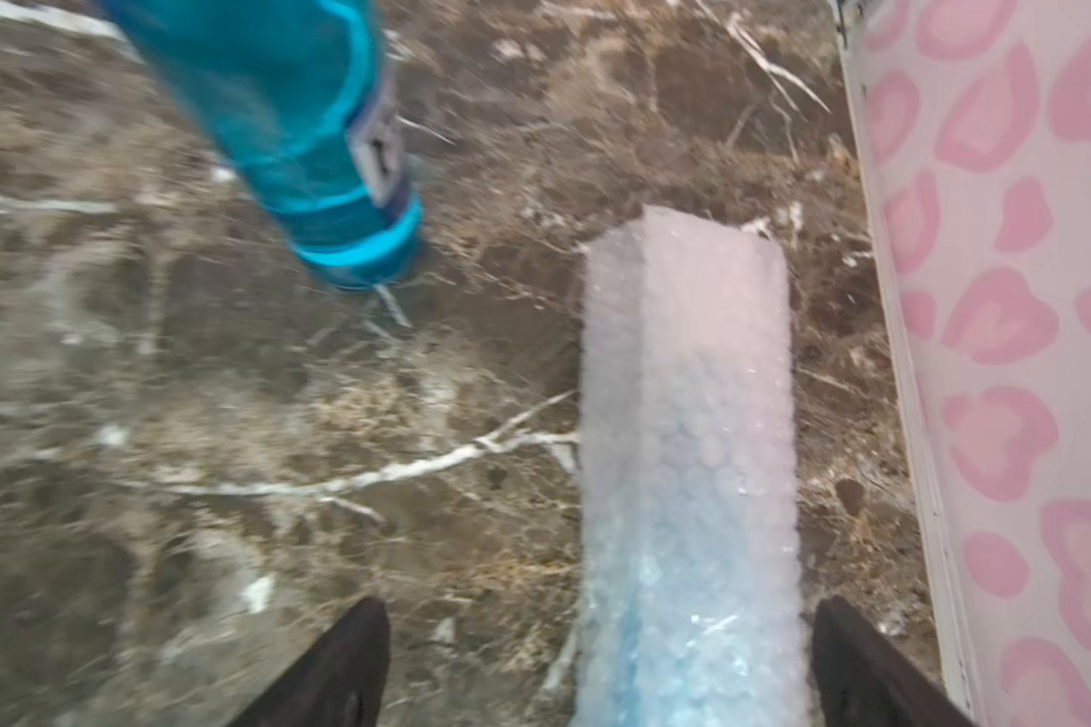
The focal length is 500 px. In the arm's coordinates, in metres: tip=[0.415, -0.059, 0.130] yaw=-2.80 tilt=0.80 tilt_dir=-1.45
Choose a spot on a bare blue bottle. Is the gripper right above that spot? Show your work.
Bare blue bottle: at (258, 83)
Going straight down, the gripper lands at: (536, 561)
Gap right in the image ≈ -0.077 m
Gap up in the image ≈ 0.102 m
Image right, in the arm's axes = (cos(yaw), sin(yaw)) = (cos(-2.80), sin(-2.80)) = (-0.942, -0.335)
Image up, in the arm's axes = (-sin(yaw), cos(yaw)) = (0.335, -0.942)
Move = gap right × image right + gap up × image up = -0.077 × (-0.942, -0.335) + 0.102 × (0.335, -0.942) = (0.107, -0.070) m
New position = tip + move = (0.415, -0.059) + (0.107, -0.070) = (0.522, -0.129) m
Distance to move = √(0.107² + (-0.070)²) = 0.128 m
Lined up (within 0.02 m)? 0.128 ≥ 0.02, so no
